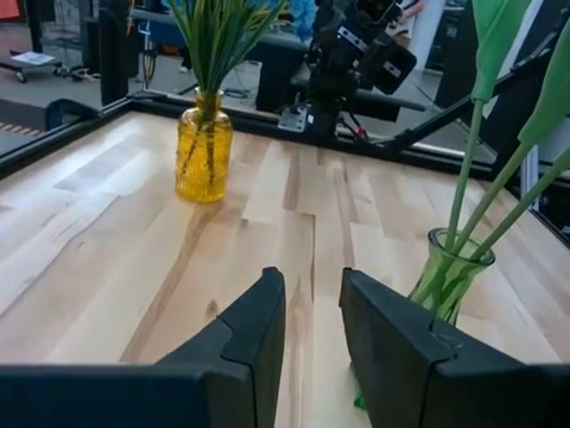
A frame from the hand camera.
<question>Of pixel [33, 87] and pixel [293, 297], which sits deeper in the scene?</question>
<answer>pixel [33, 87]</answer>
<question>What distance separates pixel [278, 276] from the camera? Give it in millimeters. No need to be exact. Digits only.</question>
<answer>99</answer>
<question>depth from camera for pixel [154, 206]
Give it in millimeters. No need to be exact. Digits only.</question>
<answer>438</answer>
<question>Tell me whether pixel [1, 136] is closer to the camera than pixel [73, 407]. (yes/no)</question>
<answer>No</answer>
